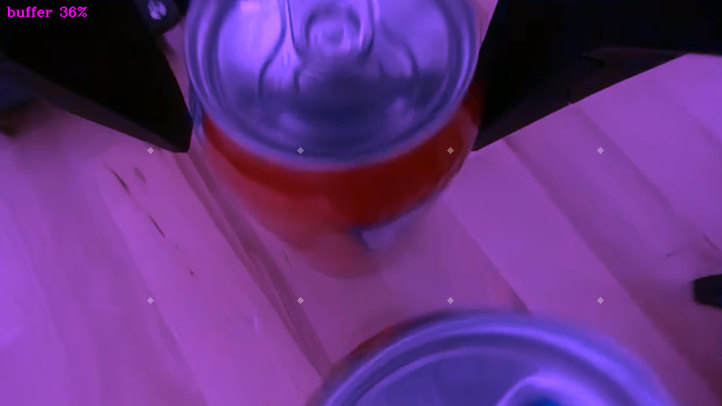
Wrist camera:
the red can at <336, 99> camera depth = 6.8 centimetres
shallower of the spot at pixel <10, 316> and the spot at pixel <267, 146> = The spot at pixel <267, 146>
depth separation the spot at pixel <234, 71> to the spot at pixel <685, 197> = 11.8 centimetres
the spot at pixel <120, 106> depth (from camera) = 7.9 centimetres
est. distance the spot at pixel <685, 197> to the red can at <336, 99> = 20.1 centimetres
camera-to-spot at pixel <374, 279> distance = 17.6 centimetres
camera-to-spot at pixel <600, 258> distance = 17.8 centimetres
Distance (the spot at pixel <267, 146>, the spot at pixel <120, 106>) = 3.8 centimetres
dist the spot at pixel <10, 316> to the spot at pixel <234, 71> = 18.6 centimetres
